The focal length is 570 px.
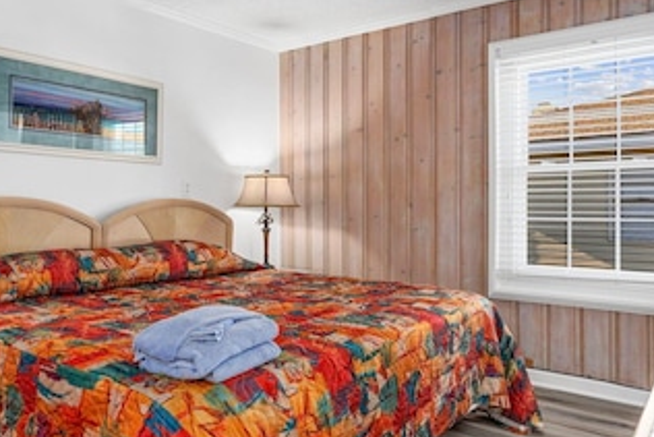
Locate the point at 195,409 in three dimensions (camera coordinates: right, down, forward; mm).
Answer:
(-336, 481, 1431)

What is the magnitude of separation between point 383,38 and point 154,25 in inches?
66.4

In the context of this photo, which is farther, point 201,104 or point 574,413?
point 201,104

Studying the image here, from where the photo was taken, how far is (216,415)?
4.72 feet

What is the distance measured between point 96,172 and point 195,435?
261cm

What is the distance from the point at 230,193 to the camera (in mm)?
4529

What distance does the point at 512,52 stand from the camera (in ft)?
12.3

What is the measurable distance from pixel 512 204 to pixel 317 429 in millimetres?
2545

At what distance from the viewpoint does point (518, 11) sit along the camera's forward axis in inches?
147

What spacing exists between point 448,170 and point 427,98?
55 cm

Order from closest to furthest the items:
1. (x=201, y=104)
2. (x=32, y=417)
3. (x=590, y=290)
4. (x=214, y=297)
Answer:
(x=32, y=417) < (x=214, y=297) < (x=590, y=290) < (x=201, y=104)

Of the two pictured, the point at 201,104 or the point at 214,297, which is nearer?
the point at 214,297

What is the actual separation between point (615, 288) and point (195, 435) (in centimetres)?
291

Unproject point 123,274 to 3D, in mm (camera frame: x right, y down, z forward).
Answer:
(-1132, 307, 3093)

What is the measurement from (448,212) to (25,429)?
2967 mm

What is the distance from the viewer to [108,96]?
3607 mm

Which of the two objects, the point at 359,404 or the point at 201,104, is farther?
the point at 201,104

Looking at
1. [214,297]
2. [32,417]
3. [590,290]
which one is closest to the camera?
[32,417]

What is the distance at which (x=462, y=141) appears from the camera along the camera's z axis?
3.94m

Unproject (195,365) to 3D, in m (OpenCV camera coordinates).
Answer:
(-0.36, 0.40, 1.55)

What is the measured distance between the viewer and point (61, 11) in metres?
3.36

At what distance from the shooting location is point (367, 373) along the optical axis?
1.97 meters

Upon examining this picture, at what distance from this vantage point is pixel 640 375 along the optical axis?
133 inches
